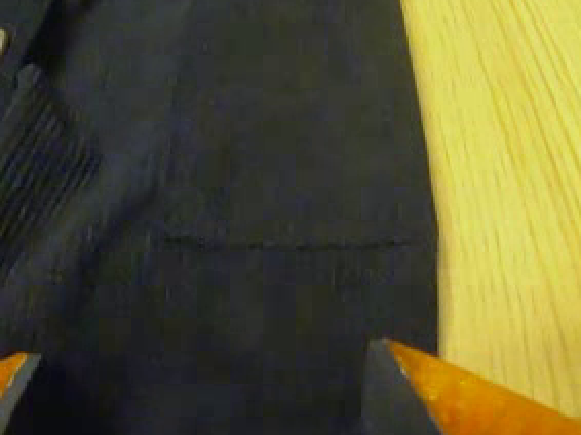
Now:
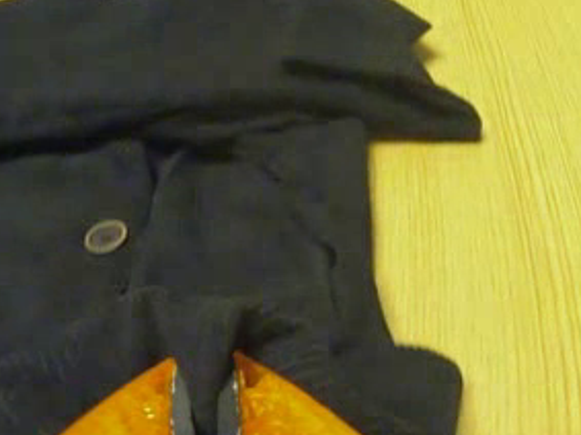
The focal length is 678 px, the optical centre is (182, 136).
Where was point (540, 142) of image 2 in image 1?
out of view
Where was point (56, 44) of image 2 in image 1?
out of view
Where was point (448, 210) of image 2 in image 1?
out of view
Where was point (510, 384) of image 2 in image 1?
out of view
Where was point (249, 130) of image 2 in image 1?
out of view
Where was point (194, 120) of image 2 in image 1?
out of view
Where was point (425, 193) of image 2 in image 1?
out of view
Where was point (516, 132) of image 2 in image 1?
out of view
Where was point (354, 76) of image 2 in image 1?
out of view
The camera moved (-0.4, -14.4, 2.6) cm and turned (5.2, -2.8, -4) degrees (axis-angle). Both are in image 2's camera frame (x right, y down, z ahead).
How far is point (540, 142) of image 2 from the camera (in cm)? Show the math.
In image 1: out of view, so can't triangulate
Depth by eye ≈ 32.0 cm
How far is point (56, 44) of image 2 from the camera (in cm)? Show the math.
In image 1: out of view, so can't triangulate
Depth by eye ≈ 39.3 cm
